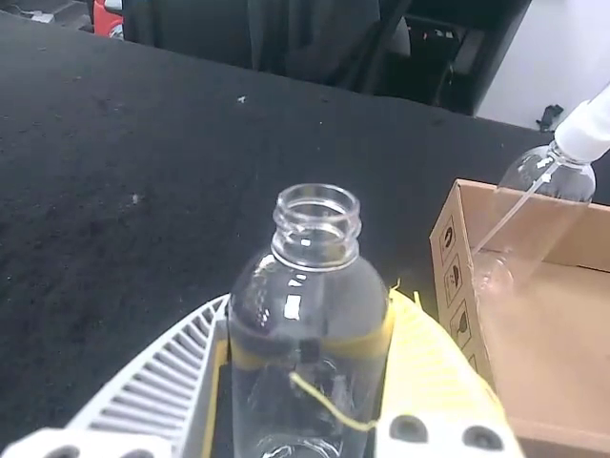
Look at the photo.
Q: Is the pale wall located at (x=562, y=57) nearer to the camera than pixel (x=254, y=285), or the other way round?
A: pixel (x=254, y=285)
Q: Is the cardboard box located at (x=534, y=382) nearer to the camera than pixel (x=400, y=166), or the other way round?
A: cardboard box located at (x=534, y=382)
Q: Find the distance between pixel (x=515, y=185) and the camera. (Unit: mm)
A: 219
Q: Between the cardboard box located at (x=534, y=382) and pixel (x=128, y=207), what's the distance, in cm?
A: 26.9
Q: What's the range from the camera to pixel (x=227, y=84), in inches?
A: 16.6
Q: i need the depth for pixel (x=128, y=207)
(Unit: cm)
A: 29.5
